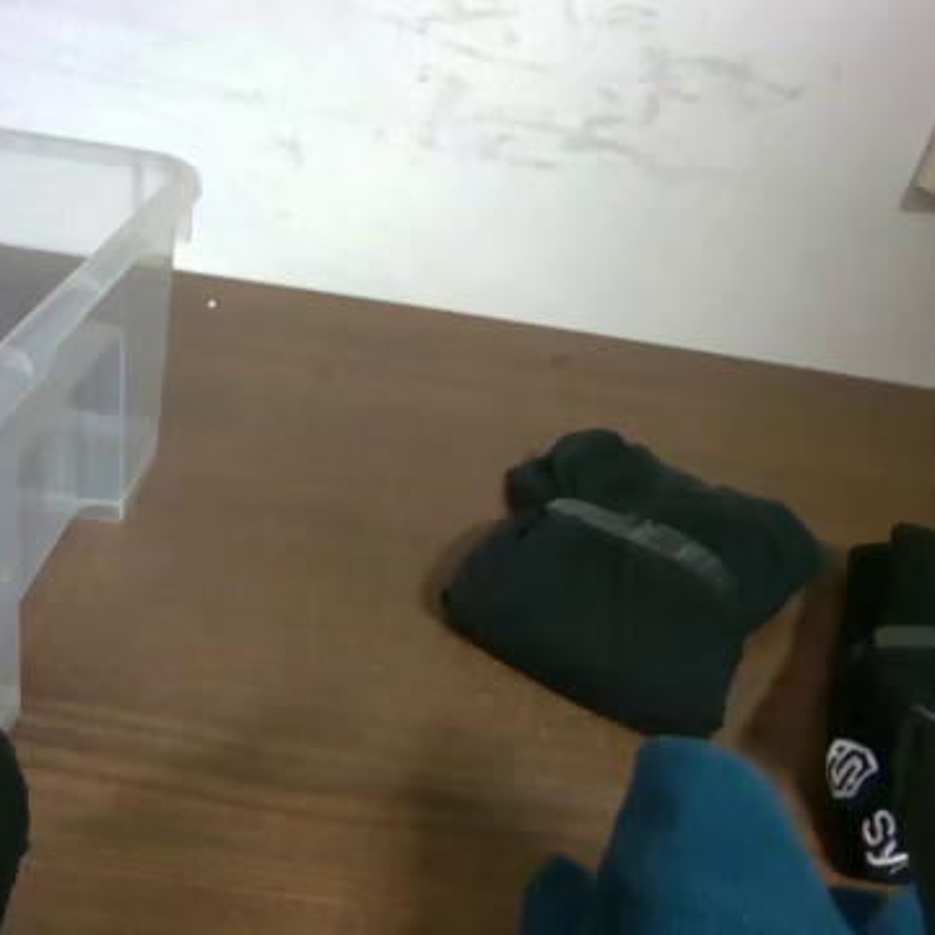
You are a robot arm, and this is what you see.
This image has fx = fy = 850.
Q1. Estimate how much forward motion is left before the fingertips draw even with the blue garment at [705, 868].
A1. 40 mm

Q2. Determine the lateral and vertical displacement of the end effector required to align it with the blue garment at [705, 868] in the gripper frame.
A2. Right 52 mm; down 63 mm

